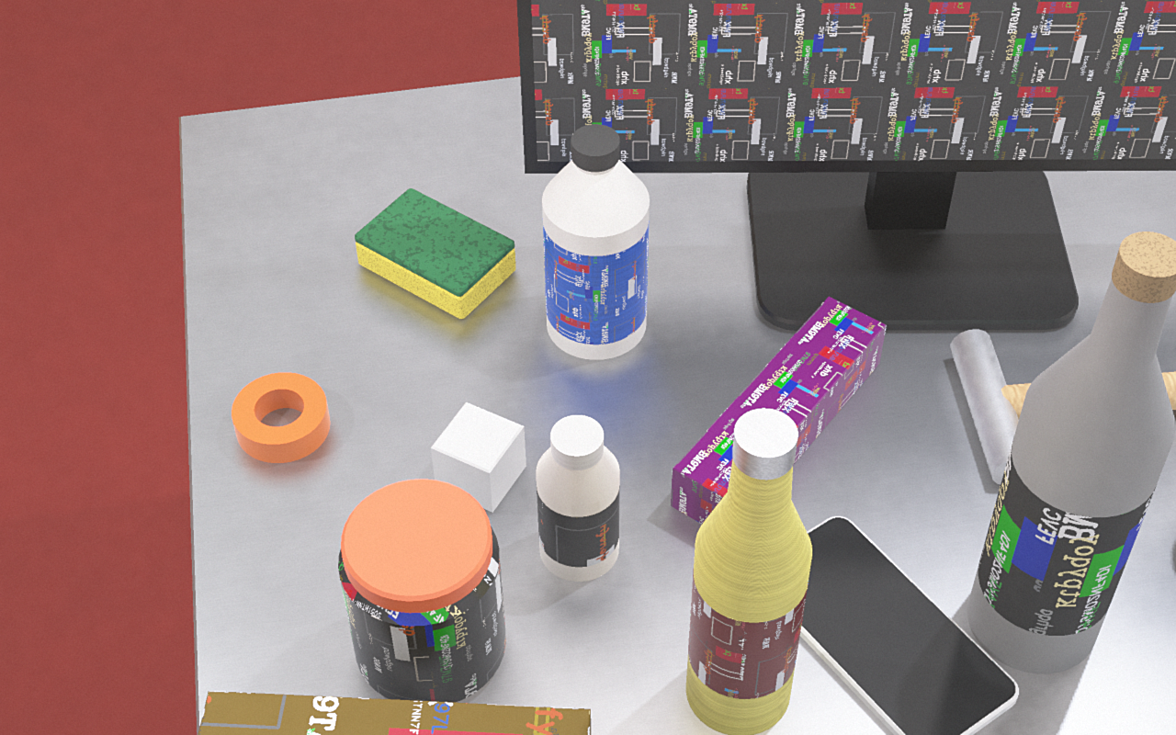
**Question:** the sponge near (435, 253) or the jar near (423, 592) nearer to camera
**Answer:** the jar

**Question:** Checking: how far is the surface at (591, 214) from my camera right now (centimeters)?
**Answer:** 107.0 centimeters

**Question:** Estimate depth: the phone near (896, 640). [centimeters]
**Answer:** 100.0 centimeters

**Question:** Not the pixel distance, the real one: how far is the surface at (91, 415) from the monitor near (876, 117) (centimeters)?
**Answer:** 111.0 centimeters

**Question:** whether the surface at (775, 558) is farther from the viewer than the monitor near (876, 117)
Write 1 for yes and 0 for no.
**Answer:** 0

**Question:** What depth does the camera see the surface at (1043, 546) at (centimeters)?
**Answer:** 91.1 centimeters

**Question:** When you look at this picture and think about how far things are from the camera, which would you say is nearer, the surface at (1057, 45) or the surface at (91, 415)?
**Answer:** the surface at (1057, 45)

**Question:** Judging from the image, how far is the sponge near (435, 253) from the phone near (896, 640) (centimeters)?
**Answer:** 41.4 centimeters

